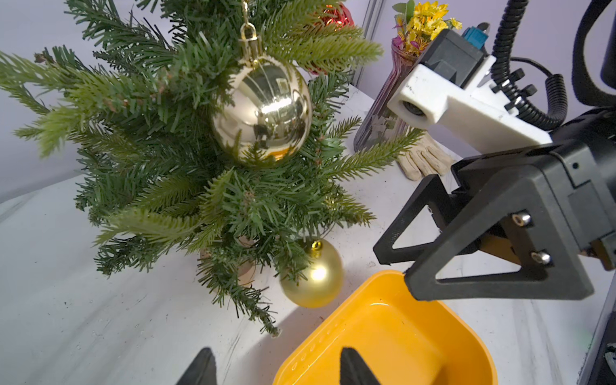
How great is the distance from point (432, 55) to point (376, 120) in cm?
41.0

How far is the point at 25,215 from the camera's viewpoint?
38.3 centimetres

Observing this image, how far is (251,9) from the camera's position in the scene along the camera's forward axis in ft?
0.55

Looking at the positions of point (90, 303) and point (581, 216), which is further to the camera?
point (90, 303)

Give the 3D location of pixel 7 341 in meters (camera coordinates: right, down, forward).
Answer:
(-0.354, 0.165, 0.279)

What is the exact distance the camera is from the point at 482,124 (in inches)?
6.94

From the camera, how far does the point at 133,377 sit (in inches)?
11.26

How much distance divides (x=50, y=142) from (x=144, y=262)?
87 mm

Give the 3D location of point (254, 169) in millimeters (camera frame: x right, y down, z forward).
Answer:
(-34, -13, 167)

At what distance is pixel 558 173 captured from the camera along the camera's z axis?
0.14 metres

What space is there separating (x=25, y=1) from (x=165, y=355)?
45.2cm

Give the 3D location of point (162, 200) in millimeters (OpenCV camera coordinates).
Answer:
(-129, 7, 228)

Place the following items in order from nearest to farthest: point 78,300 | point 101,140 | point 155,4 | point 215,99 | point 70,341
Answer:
1. point 215,99
2. point 155,4
3. point 101,140
4. point 70,341
5. point 78,300

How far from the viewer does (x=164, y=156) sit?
231mm

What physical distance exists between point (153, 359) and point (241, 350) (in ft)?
0.35

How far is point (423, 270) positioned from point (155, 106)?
0.562 ft

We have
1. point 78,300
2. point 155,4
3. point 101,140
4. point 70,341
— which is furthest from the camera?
point 78,300

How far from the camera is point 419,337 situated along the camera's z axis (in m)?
0.38

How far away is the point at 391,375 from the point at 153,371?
29.2 cm

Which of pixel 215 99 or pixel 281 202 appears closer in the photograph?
pixel 215 99

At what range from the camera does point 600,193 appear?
14.4cm

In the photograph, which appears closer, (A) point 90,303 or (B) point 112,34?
(B) point 112,34

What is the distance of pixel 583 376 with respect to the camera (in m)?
0.40
